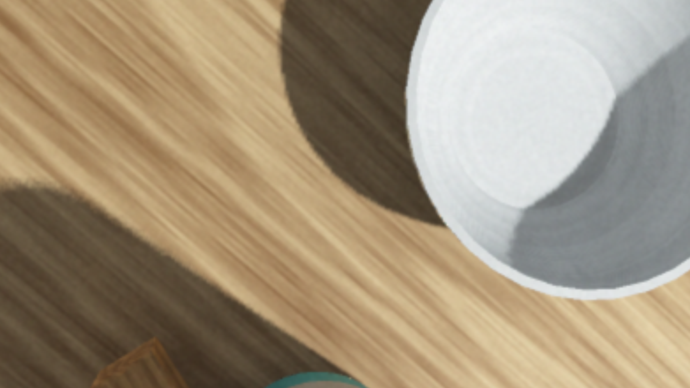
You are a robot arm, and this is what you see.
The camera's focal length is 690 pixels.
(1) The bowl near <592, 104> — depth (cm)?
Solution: Approx. 26.4cm.
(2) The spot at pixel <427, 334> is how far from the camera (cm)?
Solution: Approx. 25.2cm.
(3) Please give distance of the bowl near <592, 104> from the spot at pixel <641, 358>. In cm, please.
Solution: Approx. 9.8cm.
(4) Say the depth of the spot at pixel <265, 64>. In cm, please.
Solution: Approx. 24.2cm.
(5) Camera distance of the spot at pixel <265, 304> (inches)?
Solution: Approx. 9.4in.
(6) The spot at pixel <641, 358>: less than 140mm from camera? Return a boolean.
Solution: False
